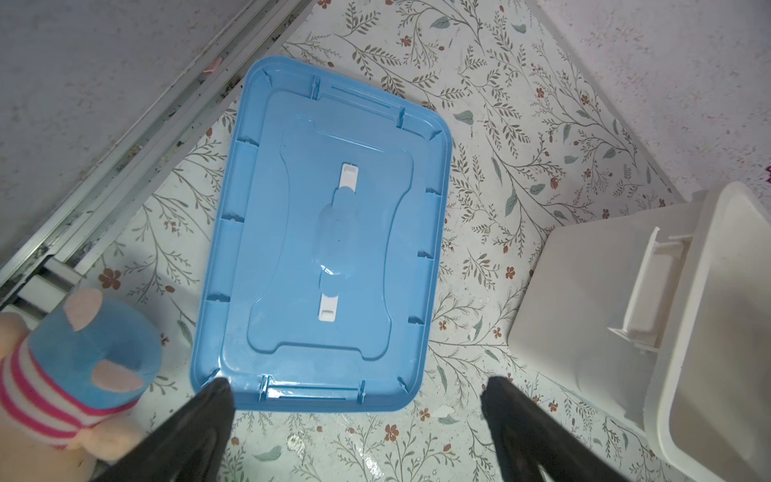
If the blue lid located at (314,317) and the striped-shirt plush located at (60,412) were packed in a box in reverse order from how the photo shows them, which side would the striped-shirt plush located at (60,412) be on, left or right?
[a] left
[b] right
b
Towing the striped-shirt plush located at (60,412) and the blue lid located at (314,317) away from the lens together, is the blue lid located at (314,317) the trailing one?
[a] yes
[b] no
b
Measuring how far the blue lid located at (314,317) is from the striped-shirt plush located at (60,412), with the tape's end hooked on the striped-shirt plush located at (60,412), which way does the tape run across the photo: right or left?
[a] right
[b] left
a
